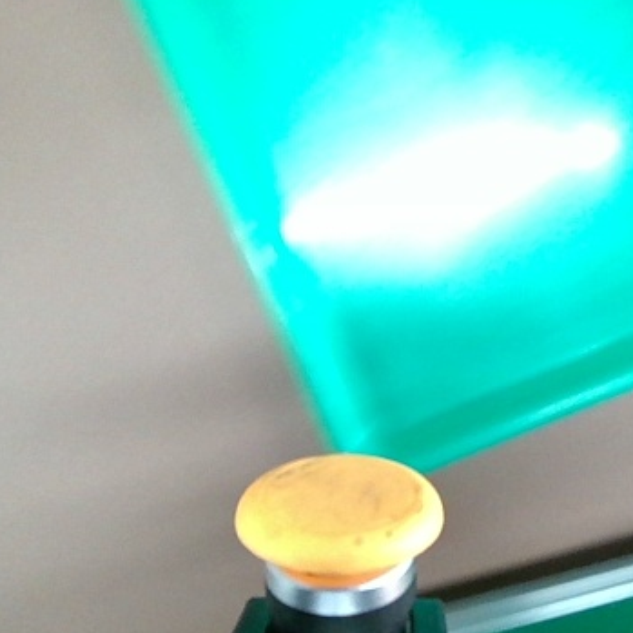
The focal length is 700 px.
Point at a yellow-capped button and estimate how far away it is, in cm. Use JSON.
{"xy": [340, 517], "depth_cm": 13.5}
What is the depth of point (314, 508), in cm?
13.7
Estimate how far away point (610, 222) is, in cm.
33.8
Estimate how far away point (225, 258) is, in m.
0.343
